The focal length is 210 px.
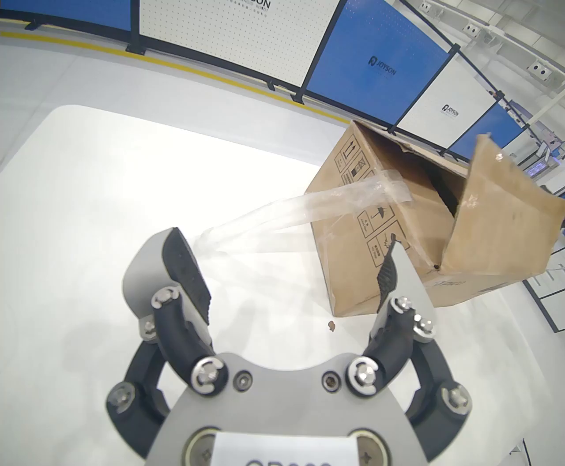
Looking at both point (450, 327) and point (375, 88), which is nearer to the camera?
point (450, 327)

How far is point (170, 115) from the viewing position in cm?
130.3

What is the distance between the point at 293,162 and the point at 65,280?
0.417 metres

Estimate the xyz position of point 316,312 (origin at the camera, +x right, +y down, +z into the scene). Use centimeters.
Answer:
(4.1, 11.1, 29.4)

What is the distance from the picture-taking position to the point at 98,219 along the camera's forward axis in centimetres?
24.4

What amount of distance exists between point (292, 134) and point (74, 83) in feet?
4.814

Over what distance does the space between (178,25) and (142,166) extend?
203.9 centimetres

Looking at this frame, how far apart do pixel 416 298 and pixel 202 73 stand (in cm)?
231.8

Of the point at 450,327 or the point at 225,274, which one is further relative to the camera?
the point at 450,327

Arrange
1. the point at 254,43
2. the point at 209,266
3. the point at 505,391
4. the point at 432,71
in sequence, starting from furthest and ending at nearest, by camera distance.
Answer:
the point at 432,71
the point at 254,43
the point at 505,391
the point at 209,266

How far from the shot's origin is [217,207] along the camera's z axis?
1.061 ft

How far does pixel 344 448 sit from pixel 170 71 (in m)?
2.221

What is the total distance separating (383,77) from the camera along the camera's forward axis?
224.5cm

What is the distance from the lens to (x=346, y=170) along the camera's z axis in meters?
0.303

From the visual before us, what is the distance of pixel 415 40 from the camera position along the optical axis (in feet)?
6.417

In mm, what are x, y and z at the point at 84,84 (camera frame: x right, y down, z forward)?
(-1207, -877, 1135)

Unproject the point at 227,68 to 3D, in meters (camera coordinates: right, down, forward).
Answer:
(-0.562, -1.520, 1.877)

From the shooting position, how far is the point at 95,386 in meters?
0.170

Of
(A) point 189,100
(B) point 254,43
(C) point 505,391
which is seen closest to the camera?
(C) point 505,391

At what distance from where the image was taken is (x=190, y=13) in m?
1.475

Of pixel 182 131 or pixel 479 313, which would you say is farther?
pixel 479 313

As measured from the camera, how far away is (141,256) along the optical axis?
8.7 cm

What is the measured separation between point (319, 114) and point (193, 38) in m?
1.344
